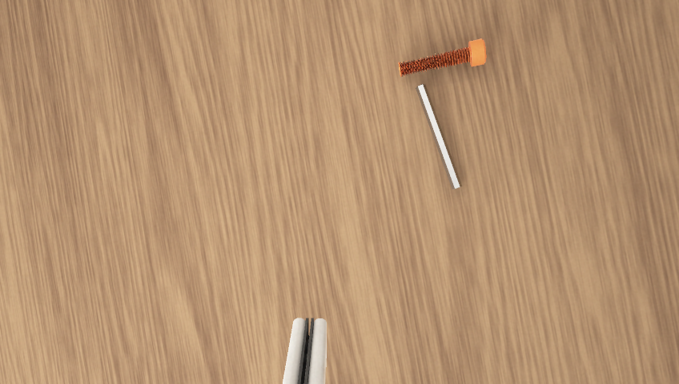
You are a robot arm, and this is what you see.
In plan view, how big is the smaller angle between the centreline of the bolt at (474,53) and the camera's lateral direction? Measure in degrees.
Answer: 8
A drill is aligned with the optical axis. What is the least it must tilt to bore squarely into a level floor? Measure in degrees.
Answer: 15
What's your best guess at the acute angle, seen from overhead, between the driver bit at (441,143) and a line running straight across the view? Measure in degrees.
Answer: 70
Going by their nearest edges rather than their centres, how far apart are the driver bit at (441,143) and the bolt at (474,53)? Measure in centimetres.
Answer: 0.5
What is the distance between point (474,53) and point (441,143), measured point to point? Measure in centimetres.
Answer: 4.7
